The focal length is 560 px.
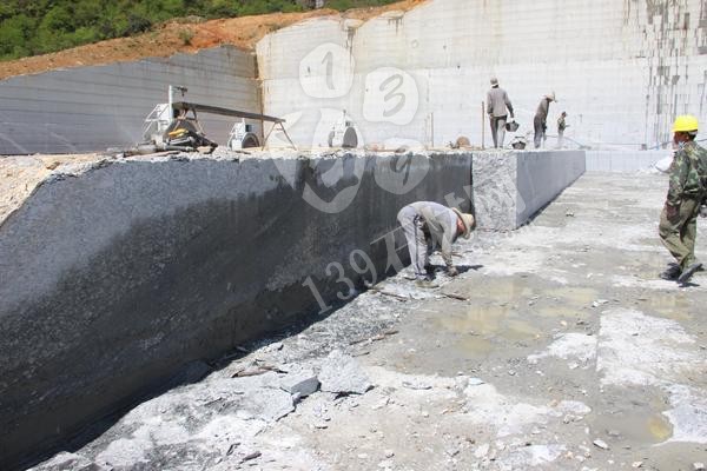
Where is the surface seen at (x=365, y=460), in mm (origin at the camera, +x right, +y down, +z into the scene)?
(50, 920, 2270)

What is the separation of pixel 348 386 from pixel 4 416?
4.93ft

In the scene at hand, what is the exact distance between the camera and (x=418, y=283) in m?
5.01

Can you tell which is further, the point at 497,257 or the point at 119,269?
the point at 497,257

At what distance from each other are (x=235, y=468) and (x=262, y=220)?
5.16 ft

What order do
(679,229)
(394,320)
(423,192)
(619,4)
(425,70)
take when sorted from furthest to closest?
1. (425,70)
2. (619,4)
3. (423,192)
4. (679,229)
5. (394,320)

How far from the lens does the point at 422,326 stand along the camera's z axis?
12.9 ft

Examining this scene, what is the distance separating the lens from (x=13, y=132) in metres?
13.9

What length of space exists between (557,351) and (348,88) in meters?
22.3

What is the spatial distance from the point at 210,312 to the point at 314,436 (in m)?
0.98

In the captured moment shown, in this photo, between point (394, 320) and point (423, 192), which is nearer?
point (394, 320)

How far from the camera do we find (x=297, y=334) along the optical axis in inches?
143

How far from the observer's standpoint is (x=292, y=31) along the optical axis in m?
25.4

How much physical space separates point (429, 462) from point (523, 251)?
440cm

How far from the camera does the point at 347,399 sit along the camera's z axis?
2.80 metres

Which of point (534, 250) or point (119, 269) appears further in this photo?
point (534, 250)

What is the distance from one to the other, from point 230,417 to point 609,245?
5.47 m

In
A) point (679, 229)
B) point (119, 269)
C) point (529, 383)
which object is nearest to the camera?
point (119, 269)

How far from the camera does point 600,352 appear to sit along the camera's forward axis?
3.35m

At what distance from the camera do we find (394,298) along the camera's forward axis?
4.56 meters

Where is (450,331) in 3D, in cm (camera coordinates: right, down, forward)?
(67, 66, 385)

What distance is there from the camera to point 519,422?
257cm

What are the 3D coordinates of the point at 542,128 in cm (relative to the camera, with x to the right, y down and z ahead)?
(499, -281, 1468)
